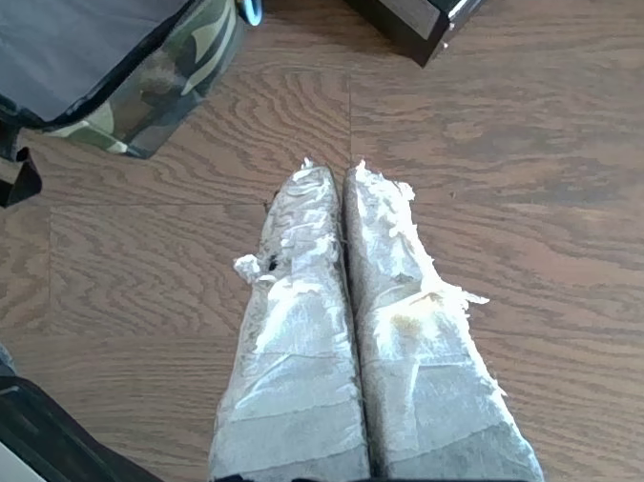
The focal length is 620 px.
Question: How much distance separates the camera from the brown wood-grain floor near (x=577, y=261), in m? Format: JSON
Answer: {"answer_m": 0.601}

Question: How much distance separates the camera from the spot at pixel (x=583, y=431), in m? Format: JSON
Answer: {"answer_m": 0.600}

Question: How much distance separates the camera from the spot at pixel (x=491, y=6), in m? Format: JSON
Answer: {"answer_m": 0.605}

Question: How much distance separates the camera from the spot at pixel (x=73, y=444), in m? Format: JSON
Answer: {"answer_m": 0.399}

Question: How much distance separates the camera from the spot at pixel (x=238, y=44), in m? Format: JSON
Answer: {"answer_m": 0.576}

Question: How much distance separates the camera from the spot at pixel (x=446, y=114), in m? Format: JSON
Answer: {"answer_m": 0.604}

